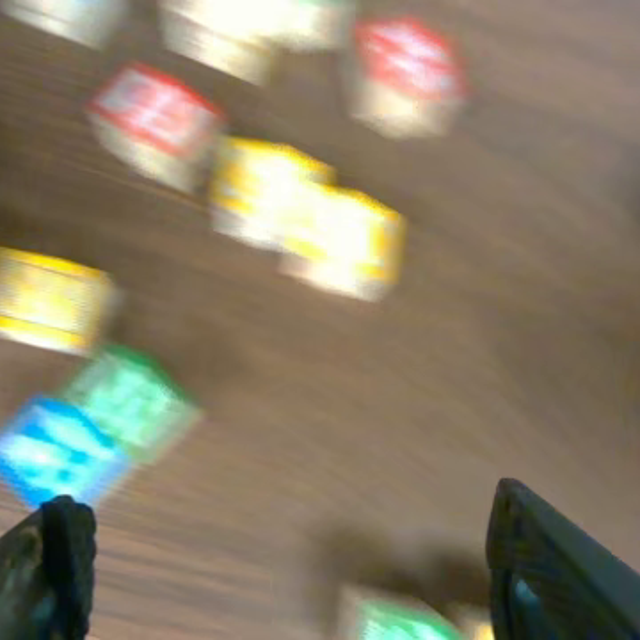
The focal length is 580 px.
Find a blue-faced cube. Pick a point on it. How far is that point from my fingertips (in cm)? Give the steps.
Where the fingertips would meet: pixel (264, 525), depth ~ 9.5 cm
Blue-faced cube: pixel (54, 459), depth ~ 20.3 cm
Forward = object depth - fingertip depth = 20.3 - 9.5 = 10.8 cm
Right of the fingertips ~ -7.5 cm
Down from the fingertips ~ 1.5 cm
Total distance = sqrt(forward**2 + right**2 + down**2) = sqrt(10.8**2 + (-7.5)**2 + 1.5**2) = 13.2 cm
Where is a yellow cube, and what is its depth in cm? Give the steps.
Location: (47, 296)
Opposite edges: (35, 343), (56, 259)
Size in the image = sqrt((56 - 35)**2 + (343 - 259)**2) = 87 px
Actual size ~ 3.3 cm
Depth = focal length * actual size / size in the image = 580 * 3.3 / 87 = 22.0 cm
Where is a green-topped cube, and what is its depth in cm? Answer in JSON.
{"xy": [121, 390], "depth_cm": 21.1}
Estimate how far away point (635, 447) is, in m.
0.245
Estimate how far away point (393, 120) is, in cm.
26.5
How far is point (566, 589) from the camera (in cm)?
6.8
